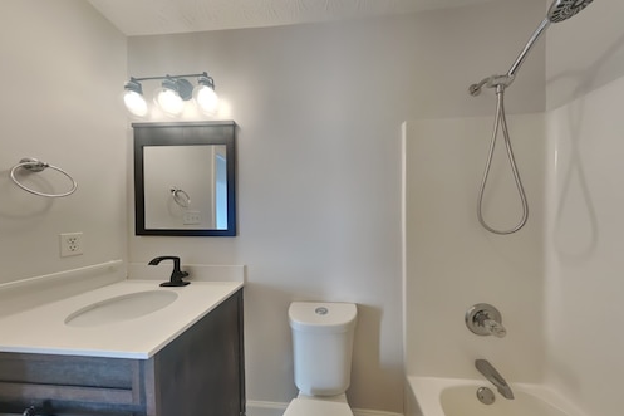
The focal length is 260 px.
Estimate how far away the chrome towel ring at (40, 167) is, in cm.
105.0
